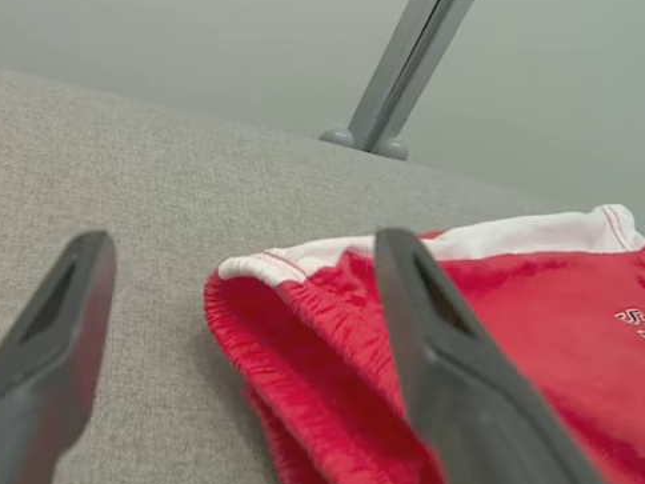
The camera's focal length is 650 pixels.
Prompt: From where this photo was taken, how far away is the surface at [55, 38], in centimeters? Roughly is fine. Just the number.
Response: 61

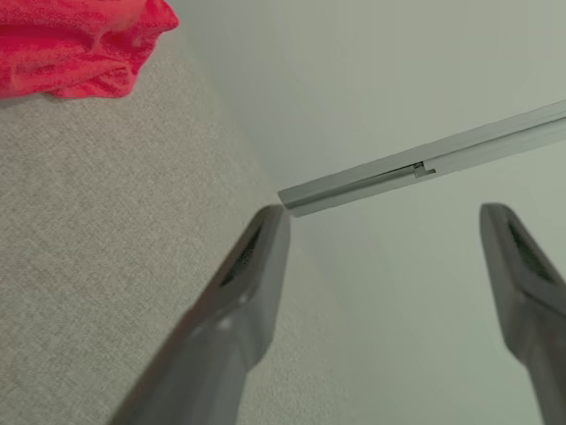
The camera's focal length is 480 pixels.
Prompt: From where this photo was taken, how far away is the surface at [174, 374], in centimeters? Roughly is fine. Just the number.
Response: 7

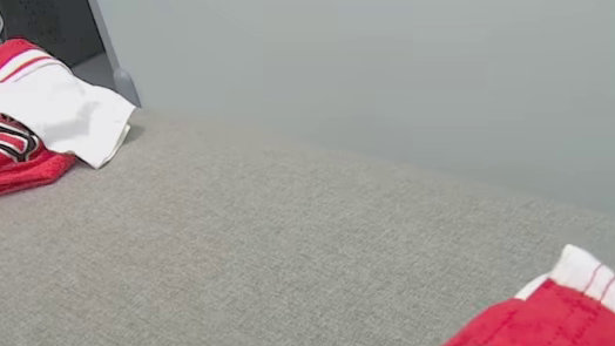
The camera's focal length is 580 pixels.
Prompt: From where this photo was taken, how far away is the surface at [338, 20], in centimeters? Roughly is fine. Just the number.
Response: 71

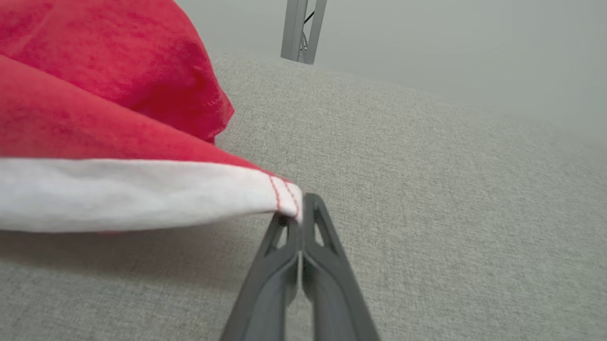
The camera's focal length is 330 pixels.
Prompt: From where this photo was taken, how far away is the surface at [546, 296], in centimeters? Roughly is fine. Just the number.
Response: 17

